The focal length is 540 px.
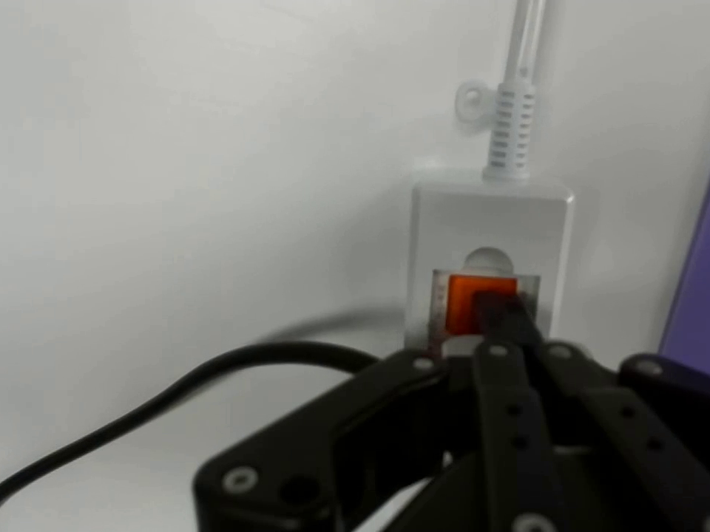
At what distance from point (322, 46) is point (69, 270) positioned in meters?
0.133

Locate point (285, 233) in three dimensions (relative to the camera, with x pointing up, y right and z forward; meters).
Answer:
(0.012, -0.026, 0.210)

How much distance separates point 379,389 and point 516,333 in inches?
1.81

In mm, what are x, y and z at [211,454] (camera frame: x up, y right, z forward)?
(-84, -63, 246)

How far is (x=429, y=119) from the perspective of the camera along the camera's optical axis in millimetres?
191

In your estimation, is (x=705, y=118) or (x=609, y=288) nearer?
(x=705, y=118)

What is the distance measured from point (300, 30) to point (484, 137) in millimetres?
73

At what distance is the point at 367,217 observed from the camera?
0.204m

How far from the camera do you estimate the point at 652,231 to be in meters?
0.194

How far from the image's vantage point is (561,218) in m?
0.162

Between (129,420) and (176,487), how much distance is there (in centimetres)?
3.9

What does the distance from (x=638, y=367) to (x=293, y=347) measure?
0.137 metres

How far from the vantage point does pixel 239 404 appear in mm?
236

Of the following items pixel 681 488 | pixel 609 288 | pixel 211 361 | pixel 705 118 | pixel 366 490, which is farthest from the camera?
pixel 211 361

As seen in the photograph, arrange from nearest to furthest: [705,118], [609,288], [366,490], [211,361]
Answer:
1. [366,490]
2. [705,118]
3. [609,288]
4. [211,361]

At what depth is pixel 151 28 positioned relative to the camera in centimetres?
19.5

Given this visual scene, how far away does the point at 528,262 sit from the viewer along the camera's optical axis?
0.167 m

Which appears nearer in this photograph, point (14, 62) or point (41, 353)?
point (14, 62)

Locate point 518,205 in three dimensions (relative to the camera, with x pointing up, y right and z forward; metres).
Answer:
(0.018, 0.050, 0.163)

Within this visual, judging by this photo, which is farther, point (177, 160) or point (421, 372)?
point (177, 160)

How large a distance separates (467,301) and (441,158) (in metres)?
0.055

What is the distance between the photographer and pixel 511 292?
163mm

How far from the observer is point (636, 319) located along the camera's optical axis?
205 mm
